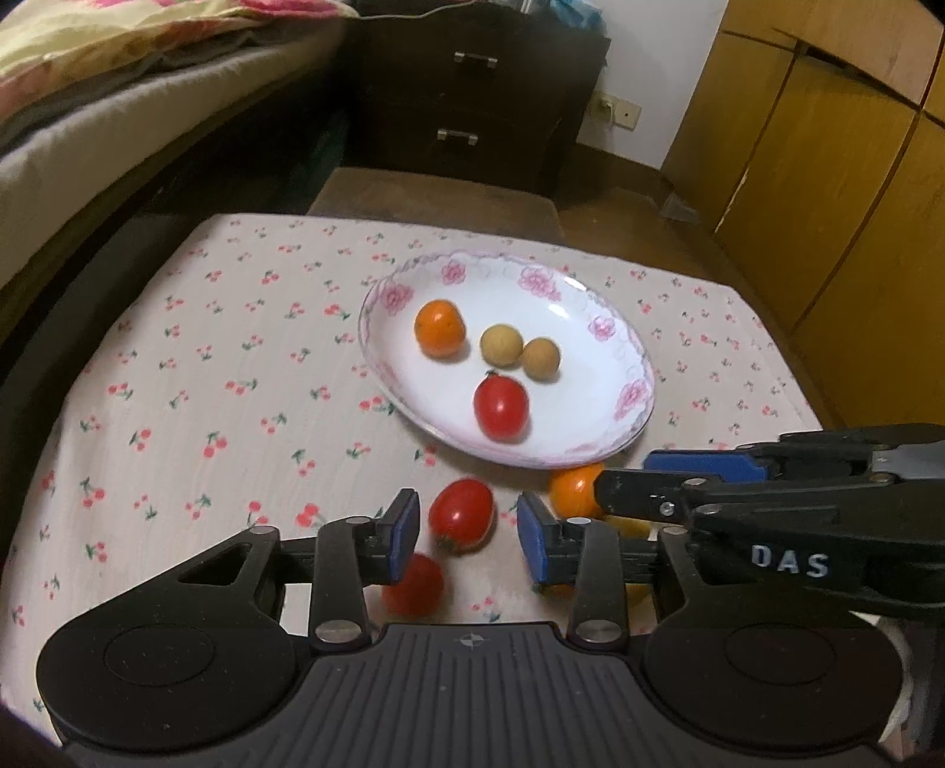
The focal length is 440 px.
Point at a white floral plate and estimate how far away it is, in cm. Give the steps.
Pixel: (585, 417)
Edge pixels: (365, 300), (648, 418)
Span in the image = √((648 - 365)² + (418 - 300)²) = 307 px
True span ≈ 18.1 cm
Depth = focal length × true span / span in the image = 440 × 18.1 / 307 = 25.9 cm
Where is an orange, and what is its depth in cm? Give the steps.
Pixel: (437, 326)
Edge pixels: (426, 303), (452, 354)
Span in the image = √((452 - 426)² + (354 - 303)²) = 57 px
True span ≈ 3.5 cm
Depth = focal length × true span / span in the image = 440 × 3.5 / 57 = 27.0 cm
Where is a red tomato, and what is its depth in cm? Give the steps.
Pixel: (464, 507)
Edge pixels: (437, 497), (488, 532)
Span in the image = √((488 - 437)² + (532 - 497)²) = 62 px
True span ≈ 2.9 cm
Depth = focal length × true span / span in the image = 440 × 2.9 / 62 = 20.6 cm
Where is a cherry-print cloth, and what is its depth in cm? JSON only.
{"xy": [231, 403], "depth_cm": 22.4}
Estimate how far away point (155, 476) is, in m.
0.183
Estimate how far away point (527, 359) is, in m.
0.270
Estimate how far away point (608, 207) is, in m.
1.228
